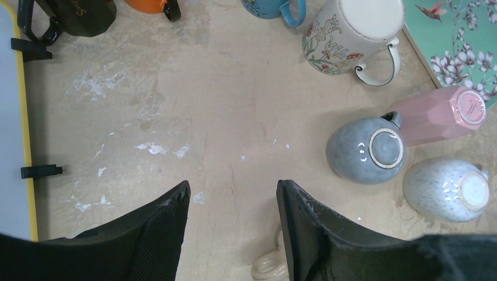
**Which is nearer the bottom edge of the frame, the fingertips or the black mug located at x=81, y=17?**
the fingertips

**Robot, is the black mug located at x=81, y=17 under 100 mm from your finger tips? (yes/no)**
no

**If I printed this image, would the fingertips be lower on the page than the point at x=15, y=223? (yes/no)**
no

